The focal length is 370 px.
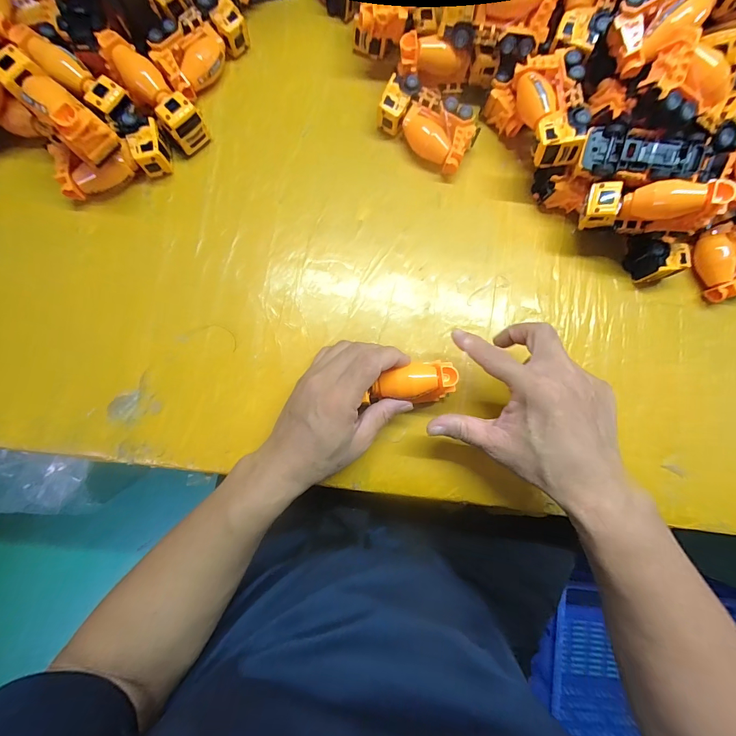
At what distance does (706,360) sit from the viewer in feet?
1.270

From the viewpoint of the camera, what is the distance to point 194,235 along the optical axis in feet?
1.260

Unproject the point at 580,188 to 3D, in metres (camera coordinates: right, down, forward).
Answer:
(0.217, -0.182, 0.375)

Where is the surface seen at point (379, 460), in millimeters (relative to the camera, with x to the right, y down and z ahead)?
(11, 90, 359)

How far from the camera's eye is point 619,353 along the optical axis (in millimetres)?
383

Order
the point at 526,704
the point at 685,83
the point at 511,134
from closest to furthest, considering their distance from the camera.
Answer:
the point at 526,704, the point at 685,83, the point at 511,134

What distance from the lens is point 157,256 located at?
38.0 centimetres

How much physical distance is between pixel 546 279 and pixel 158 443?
425 millimetres

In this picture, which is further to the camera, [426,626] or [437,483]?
[437,483]

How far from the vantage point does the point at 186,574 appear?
29.7 centimetres

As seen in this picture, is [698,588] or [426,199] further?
[426,199]

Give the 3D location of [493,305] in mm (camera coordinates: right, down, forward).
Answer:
(132, -65, 388)

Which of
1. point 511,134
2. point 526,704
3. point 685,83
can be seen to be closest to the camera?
point 526,704

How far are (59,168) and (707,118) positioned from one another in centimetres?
58.1

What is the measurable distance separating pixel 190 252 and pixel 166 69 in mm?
182

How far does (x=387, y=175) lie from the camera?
0.401 m

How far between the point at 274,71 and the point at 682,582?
1.962 feet

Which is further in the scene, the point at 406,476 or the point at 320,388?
the point at 406,476

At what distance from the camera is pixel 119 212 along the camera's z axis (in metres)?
0.384

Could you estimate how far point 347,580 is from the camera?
0.998 feet

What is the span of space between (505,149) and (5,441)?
59.1 centimetres

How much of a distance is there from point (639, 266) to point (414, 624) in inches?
15.86

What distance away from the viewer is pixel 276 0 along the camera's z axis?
1.379 feet
